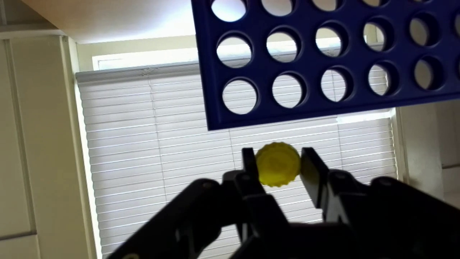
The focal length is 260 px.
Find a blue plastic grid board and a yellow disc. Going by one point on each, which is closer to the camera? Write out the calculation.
Blue plastic grid board: at (392, 15), depth ≈ 18.9 cm
Yellow disc: at (277, 157), depth ≈ 16.7 cm
Depths: 16.7 < 18.9
Closer to the camera: yellow disc
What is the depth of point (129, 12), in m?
0.498
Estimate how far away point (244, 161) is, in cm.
14.8
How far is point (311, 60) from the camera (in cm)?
18.4
